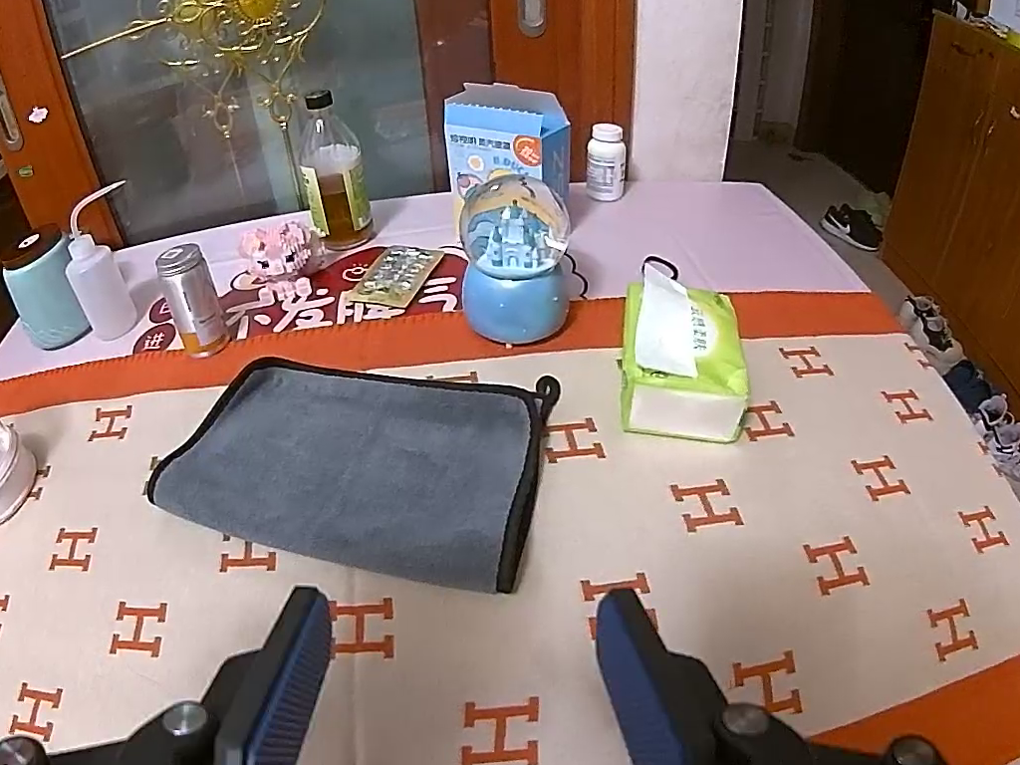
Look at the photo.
Distance of the white pill bottle from the lens?

Maybe 70.9 cm.

How wide must the gripper open to fit around the blue snow globe?

8.3 cm or so.

